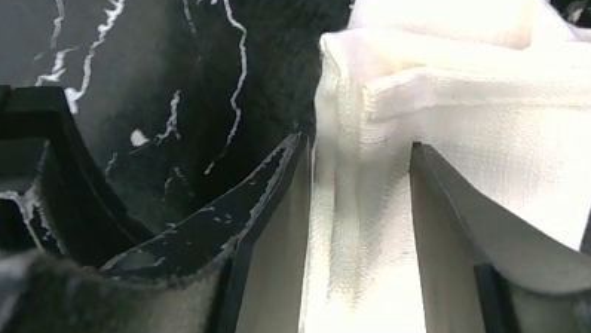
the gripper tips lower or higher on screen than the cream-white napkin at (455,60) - lower
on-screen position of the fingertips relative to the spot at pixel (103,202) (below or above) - above
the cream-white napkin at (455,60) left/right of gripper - right
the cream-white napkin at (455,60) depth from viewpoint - 6 inches
